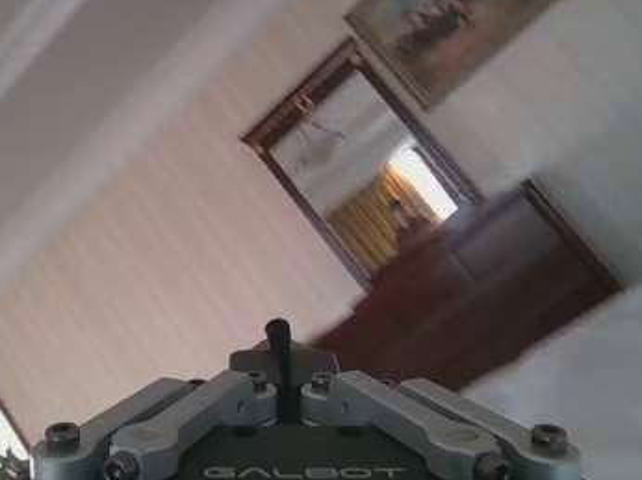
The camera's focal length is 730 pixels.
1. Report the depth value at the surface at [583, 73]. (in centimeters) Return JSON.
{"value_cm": 320.0}
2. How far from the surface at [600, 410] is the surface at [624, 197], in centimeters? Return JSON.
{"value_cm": 252.8}
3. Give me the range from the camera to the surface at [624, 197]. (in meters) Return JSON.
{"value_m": 3.213}
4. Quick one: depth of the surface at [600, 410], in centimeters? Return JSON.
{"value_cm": 90.3}
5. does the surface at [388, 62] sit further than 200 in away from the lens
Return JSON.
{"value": false}
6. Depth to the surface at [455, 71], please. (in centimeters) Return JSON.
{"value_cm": 335.5}
